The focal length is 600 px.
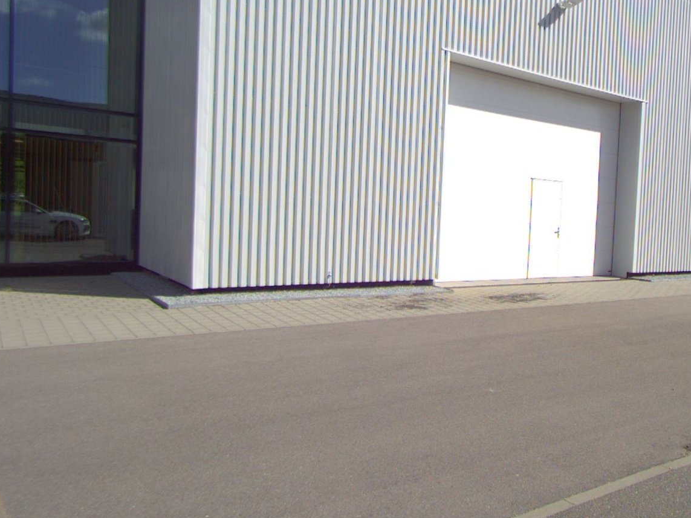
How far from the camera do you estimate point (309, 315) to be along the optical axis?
8.11m

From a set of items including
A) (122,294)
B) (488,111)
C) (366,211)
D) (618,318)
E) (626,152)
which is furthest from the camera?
(626,152)

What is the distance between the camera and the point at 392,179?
10.8 metres

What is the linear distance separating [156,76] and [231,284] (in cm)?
411

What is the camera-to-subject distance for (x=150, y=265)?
37.4 ft

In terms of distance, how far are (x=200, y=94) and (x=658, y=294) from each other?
9.21 m

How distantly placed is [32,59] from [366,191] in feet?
20.8

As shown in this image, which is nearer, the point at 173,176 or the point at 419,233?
the point at 173,176

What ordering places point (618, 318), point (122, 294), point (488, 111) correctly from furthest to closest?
point (488, 111) → point (122, 294) → point (618, 318)

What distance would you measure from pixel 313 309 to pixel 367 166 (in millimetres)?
3186

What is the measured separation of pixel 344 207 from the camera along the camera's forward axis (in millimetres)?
10317

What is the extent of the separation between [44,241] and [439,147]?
7.48 m

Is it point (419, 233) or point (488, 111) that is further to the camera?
point (488, 111)

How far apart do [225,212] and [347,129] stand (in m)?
2.48

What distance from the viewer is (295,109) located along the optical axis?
971 centimetres

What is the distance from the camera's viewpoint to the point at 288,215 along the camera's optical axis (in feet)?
32.3

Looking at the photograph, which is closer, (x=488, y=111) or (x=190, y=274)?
(x=190, y=274)

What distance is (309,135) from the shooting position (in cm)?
989

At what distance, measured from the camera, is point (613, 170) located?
48.9 feet

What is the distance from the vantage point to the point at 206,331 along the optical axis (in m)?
7.02

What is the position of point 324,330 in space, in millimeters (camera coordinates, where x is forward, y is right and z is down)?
(7264, -234, 815)

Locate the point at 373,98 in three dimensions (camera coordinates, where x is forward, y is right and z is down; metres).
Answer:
(10.38, 0.49, -2.71)

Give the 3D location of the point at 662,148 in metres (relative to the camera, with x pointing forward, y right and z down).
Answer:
(14.99, 8.50, -2.83)
